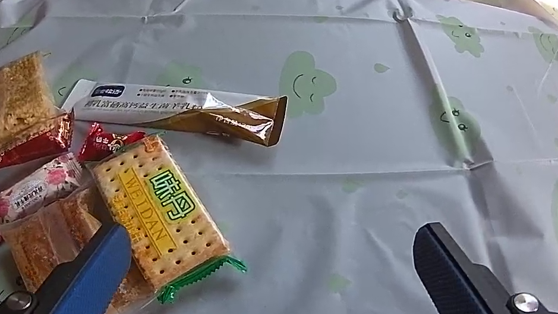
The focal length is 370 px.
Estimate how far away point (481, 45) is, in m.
0.324
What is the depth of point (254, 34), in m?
0.318
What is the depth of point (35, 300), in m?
0.065
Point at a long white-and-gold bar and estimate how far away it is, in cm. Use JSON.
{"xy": [185, 110], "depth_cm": 24.3}
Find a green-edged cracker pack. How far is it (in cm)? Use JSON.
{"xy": [160, 209], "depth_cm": 19.2}
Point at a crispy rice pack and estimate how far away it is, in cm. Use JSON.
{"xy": [5, 107], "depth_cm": 21.0}
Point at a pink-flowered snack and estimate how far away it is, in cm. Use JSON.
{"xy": [33, 188], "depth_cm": 19.7}
